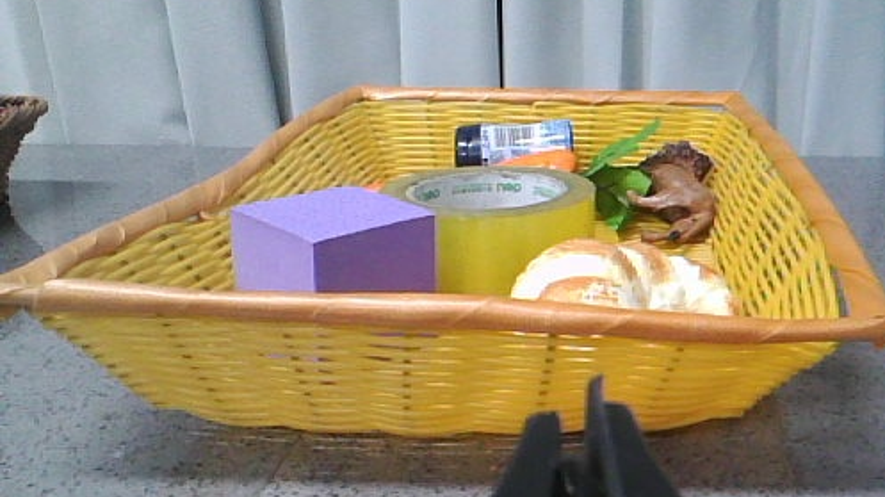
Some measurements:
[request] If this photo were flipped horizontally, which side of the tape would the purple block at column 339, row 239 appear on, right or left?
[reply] right
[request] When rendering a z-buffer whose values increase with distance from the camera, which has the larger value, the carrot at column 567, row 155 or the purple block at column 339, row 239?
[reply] the carrot
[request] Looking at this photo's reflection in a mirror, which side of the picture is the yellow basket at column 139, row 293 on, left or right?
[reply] right
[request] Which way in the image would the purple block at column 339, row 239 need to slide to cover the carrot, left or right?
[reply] right
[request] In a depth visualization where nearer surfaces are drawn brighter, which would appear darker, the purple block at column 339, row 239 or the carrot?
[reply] the carrot
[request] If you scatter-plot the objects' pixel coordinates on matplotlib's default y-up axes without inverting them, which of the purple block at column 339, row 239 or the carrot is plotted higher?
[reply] the purple block
